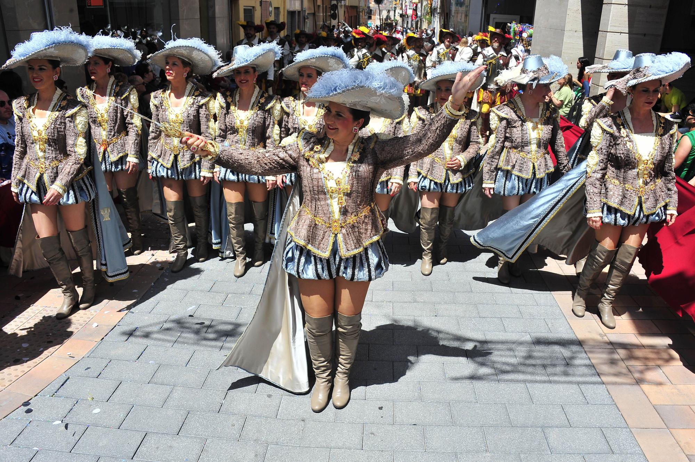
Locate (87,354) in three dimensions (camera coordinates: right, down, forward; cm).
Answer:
(-192, 91, 423)

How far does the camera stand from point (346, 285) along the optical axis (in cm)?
351

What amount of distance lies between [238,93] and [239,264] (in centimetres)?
167

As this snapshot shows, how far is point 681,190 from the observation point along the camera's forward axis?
4789 millimetres

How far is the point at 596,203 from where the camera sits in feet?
14.9

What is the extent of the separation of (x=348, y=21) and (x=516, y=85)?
149 ft

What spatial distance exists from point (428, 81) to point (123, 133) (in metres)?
3.06

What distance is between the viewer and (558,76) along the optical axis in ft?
17.0

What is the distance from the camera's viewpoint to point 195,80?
6.94 m

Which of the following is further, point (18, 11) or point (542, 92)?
point (18, 11)

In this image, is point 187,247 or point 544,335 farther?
point 187,247

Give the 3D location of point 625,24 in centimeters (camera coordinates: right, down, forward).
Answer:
(475, -354, 980)

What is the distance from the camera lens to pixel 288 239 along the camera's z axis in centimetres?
357

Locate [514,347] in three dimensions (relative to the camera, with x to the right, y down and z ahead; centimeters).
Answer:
(130, 90, 445)

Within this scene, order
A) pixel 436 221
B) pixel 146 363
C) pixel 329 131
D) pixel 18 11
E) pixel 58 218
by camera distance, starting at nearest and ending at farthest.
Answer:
1. pixel 329 131
2. pixel 146 363
3. pixel 58 218
4. pixel 436 221
5. pixel 18 11

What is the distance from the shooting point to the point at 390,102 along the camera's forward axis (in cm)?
317

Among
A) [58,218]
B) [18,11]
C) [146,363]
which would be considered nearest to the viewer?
[146,363]

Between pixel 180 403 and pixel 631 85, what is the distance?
3.90 m

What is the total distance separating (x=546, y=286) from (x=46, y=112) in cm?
468

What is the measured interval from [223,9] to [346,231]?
45.2 feet

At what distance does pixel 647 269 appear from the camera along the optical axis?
4871mm

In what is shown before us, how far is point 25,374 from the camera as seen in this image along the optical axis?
3.97 meters
